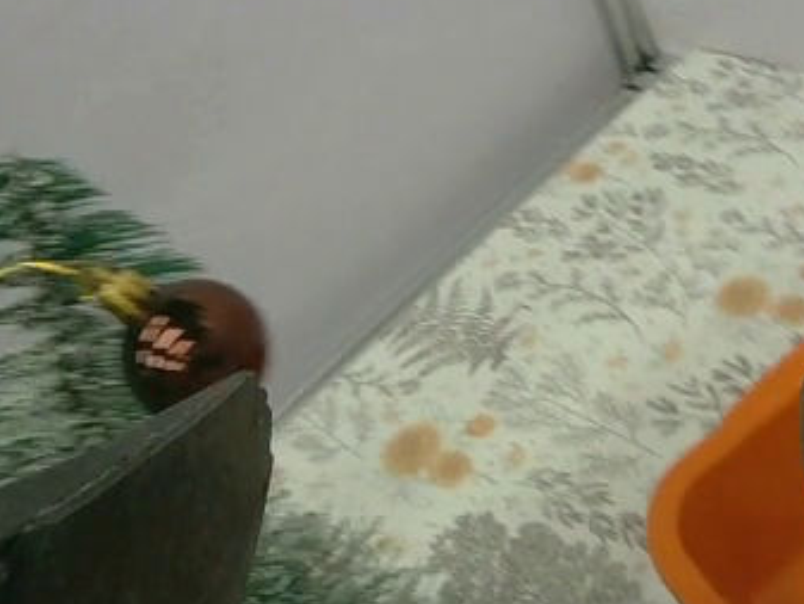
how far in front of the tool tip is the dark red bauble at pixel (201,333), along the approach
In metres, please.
Something like 0.054 metres.

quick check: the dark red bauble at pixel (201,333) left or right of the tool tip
Left.

